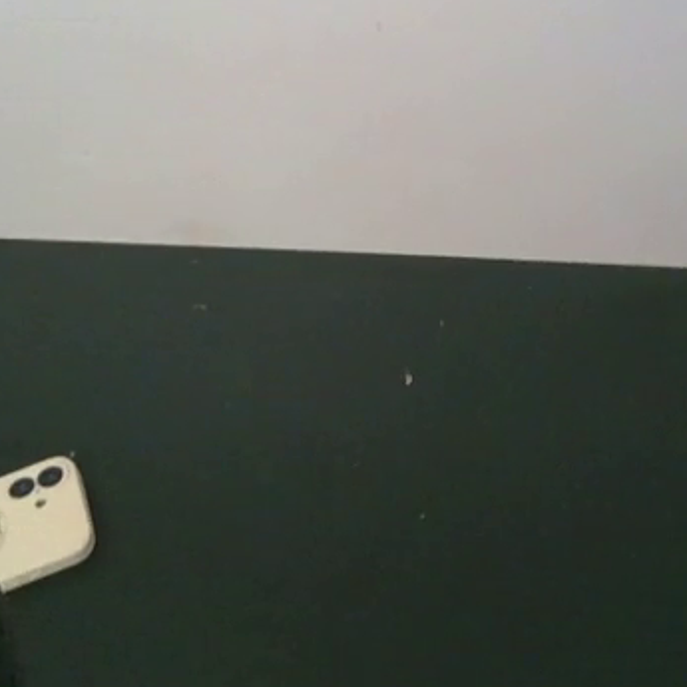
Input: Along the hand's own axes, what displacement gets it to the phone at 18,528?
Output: left 7.7 inches / down 8.6 inches / forward 11.3 inches
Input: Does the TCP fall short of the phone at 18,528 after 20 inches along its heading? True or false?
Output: false
